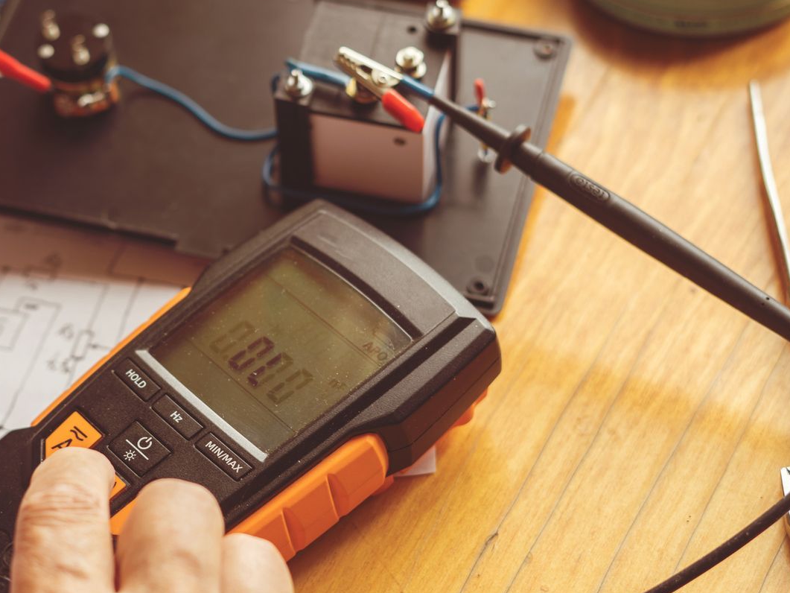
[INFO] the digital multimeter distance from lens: 42.1 cm
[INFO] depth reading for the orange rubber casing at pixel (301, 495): 40.7 cm
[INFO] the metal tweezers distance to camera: 46.0 cm
